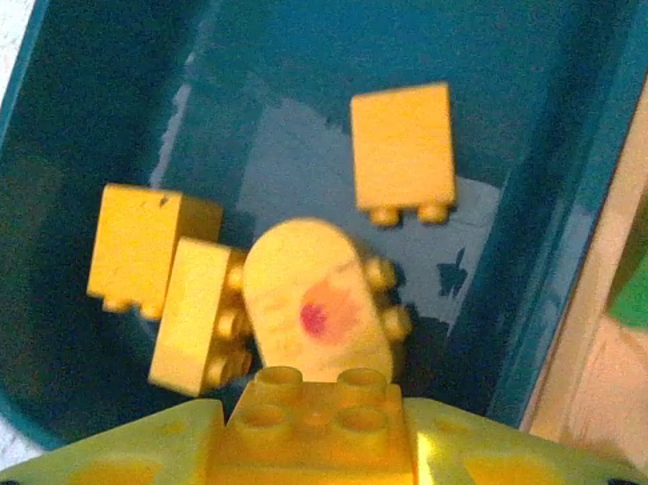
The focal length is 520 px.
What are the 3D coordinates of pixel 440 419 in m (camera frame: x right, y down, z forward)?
(0.018, 0.027, 0.082)

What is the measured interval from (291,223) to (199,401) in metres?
0.081

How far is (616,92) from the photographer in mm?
108

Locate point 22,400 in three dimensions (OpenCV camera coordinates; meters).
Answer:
(-0.090, 0.047, 0.152)

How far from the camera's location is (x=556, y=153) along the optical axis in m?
0.145

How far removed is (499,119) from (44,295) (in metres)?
0.167

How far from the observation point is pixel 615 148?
0.108 m

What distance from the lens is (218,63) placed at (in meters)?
0.205

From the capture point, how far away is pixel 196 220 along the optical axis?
182mm

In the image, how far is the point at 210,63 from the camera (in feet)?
0.675

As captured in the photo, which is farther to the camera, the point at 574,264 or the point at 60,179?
the point at 60,179

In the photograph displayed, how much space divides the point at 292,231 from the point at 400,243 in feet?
0.137

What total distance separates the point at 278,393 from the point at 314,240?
73 mm

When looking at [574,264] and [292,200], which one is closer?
[574,264]

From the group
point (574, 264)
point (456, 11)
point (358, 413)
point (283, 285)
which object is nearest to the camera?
point (358, 413)

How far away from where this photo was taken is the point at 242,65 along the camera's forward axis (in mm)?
202

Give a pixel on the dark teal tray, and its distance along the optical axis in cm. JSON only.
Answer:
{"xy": [314, 13], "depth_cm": 19.6}

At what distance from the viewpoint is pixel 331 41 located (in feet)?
0.634
